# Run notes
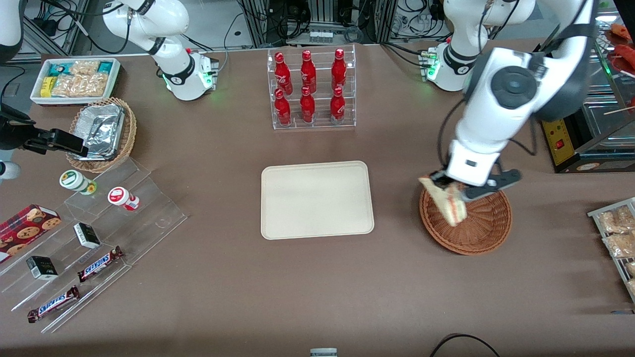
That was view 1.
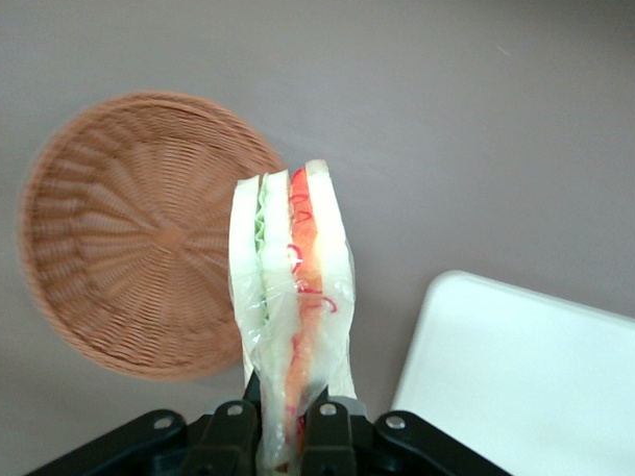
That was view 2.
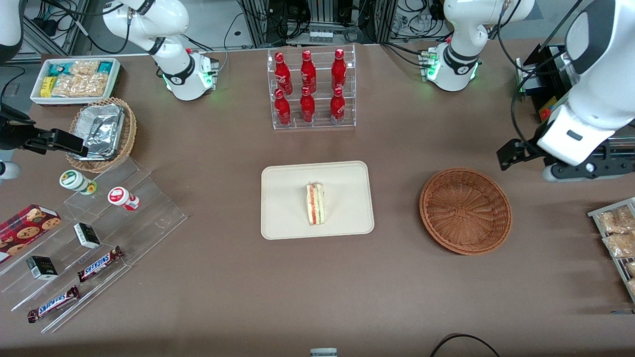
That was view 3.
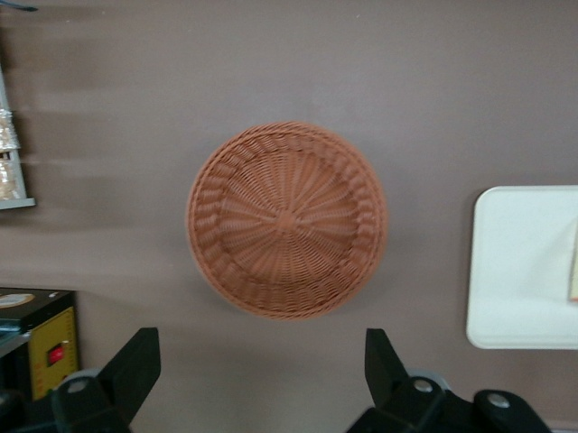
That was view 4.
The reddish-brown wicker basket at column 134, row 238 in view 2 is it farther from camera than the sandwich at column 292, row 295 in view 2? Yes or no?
yes
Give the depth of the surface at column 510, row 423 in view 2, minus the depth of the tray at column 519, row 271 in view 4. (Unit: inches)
-3.8 inches
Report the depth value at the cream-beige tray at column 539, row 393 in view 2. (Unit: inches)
approx. 18.0 inches
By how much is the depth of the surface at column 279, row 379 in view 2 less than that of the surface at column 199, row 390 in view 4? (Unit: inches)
19.3 inches
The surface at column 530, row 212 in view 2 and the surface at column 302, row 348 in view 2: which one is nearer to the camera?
the surface at column 302, row 348 in view 2
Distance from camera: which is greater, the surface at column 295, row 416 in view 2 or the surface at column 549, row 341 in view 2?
the surface at column 549, row 341 in view 2
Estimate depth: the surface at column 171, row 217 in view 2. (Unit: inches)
approx. 17.6 inches
